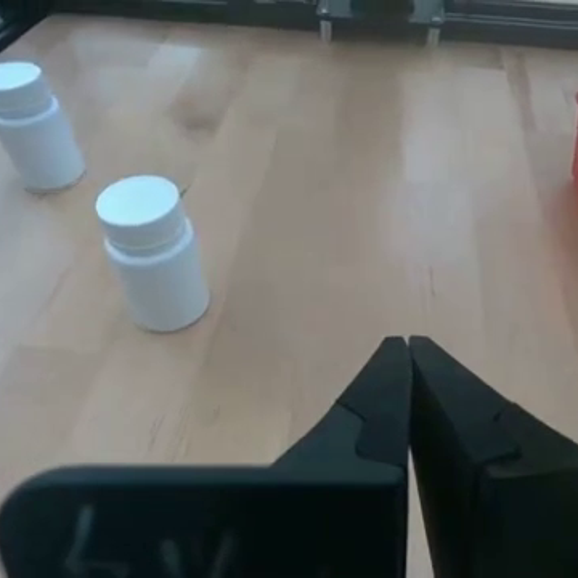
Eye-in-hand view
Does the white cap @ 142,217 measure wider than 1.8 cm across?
Yes

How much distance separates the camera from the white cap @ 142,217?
The distance between the lens and the white cap @ 142,217 is 22.4 cm.

